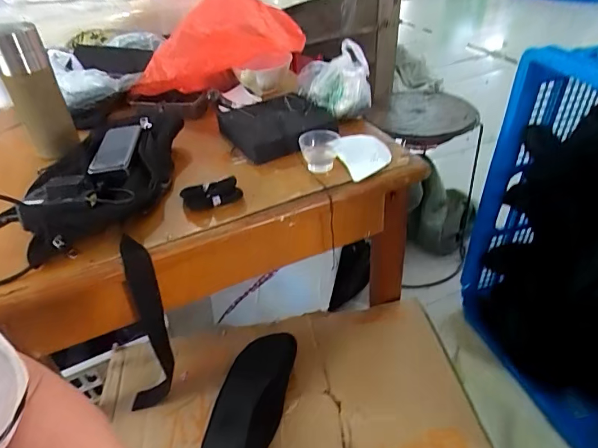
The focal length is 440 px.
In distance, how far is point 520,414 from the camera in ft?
3.11

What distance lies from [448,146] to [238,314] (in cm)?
108.3

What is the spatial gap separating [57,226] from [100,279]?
0.289ft

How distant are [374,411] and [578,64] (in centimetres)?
66.7

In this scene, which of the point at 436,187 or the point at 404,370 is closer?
the point at 404,370

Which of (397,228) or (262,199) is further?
(397,228)

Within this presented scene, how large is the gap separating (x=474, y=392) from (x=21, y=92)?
1060 mm

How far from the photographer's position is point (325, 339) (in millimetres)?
722

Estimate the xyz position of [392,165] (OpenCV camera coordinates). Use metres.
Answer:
(0.131, -0.083, 0.615)

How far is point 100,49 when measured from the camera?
2.969 feet

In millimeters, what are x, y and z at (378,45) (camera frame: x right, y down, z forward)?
(212, -478, 1167)

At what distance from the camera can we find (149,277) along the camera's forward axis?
512mm

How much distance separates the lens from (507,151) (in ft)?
2.78

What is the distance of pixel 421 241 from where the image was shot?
1.28 metres

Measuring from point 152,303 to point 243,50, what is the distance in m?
0.54

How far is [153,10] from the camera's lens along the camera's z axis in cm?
100.7

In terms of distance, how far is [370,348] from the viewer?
69.6 centimetres

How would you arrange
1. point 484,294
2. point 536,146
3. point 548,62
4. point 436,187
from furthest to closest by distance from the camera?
point 436,187
point 484,294
point 536,146
point 548,62

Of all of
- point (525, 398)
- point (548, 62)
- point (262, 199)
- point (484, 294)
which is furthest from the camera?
point (484, 294)

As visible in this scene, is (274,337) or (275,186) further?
(274,337)

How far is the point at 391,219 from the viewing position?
0.67 metres

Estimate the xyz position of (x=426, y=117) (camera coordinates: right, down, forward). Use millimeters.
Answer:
(321, -267, 1096)

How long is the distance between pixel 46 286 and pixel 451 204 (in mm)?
1094
